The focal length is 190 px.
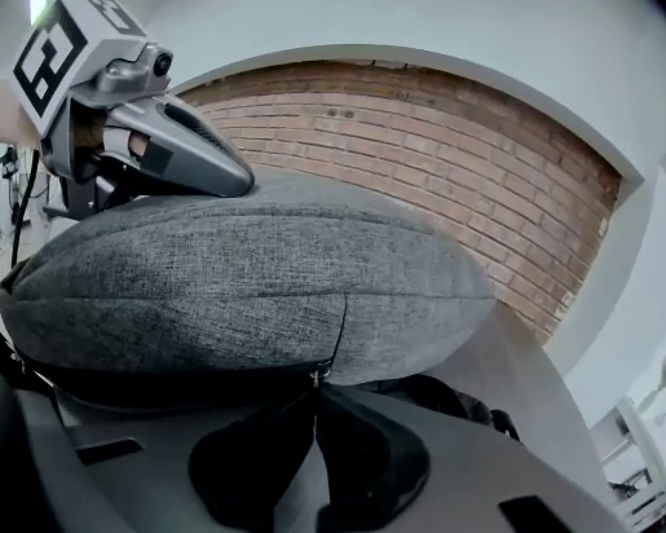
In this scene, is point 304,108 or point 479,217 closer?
point 479,217

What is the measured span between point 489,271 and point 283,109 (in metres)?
1.05

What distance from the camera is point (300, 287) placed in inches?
3.80

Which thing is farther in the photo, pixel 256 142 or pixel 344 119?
pixel 256 142

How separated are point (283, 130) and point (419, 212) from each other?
67.6 cm

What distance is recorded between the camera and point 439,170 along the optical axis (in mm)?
605

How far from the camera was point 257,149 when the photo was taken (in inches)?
33.63

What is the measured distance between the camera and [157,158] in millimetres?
81

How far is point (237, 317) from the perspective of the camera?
3.44 inches

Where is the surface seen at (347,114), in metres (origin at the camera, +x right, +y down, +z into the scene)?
(0.064, -0.587, 0.670)

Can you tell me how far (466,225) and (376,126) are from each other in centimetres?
46.7

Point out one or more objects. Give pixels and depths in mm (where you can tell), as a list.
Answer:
- brick wall (442, 152): 584 mm
- bag (237, 260)

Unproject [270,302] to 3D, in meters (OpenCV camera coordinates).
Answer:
(-0.031, 0.017, 0.092)

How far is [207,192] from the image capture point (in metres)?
0.11

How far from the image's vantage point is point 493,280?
23.62 inches

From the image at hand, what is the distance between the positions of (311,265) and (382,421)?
77mm

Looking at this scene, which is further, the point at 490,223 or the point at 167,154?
the point at 490,223

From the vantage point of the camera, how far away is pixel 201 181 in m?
0.11
